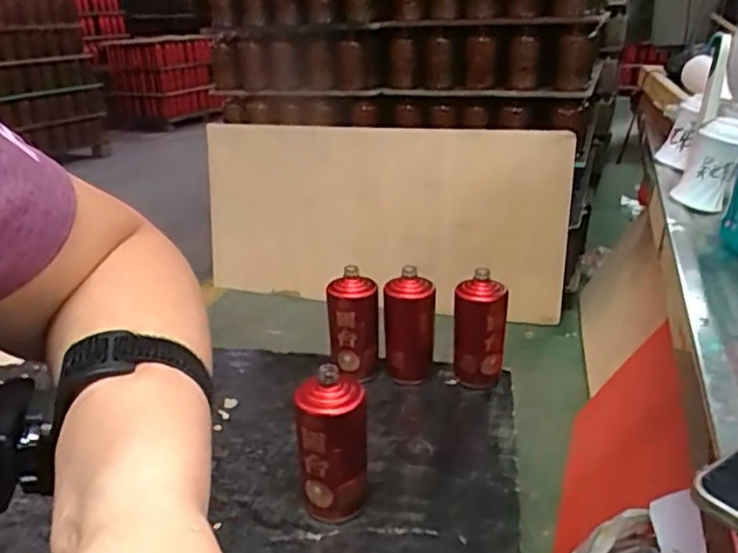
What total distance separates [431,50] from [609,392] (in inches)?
35.82

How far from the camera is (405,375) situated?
40.74 inches

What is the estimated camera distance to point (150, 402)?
25.4 cm

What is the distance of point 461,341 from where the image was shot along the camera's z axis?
99.4 cm

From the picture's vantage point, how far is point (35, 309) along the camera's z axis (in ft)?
1.13

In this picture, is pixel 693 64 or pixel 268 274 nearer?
pixel 693 64

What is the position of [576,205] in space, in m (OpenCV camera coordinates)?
(0.613, -0.210, 1.888)

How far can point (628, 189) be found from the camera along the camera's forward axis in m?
2.51

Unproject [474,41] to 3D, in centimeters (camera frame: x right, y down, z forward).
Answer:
(25.6, -56.9, 154.6)

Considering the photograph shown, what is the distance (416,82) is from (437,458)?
112.6 centimetres

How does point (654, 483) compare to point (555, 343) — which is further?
point (555, 343)

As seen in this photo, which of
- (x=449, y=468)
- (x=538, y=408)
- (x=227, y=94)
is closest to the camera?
(x=449, y=468)

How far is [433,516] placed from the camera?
77.5cm

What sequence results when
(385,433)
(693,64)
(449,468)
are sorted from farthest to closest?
(693,64) → (385,433) → (449,468)

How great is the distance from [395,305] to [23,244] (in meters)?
0.75

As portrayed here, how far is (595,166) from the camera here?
248.5 centimetres

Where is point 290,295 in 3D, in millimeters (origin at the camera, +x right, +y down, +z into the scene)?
(-255, 60, 2065)

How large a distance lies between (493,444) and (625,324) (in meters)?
0.76

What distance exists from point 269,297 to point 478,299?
4.100 ft

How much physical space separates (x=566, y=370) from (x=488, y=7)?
0.88 m

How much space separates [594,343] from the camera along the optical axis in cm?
162.4

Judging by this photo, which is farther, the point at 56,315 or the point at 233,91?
the point at 233,91

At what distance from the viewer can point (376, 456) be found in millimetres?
883
